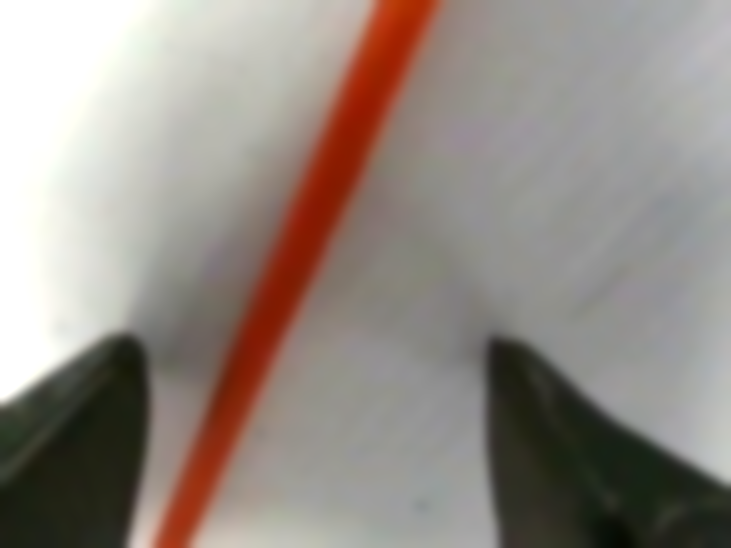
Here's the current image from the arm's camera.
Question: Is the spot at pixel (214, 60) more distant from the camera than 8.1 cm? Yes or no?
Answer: Yes.

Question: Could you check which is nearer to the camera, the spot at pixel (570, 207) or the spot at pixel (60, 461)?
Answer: spot at pixel (60, 461)

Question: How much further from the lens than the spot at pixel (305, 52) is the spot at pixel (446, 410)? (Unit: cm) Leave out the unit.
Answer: 2.7

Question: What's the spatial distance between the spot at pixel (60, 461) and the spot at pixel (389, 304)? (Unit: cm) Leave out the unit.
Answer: 5.5

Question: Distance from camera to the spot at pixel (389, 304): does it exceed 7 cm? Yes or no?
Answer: Yes.

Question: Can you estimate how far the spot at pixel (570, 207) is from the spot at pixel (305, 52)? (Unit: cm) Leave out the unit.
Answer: 4.1

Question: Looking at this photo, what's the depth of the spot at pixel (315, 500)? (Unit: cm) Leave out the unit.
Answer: 16.5

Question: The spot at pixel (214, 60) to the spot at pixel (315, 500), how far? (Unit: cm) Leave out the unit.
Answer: 7.5

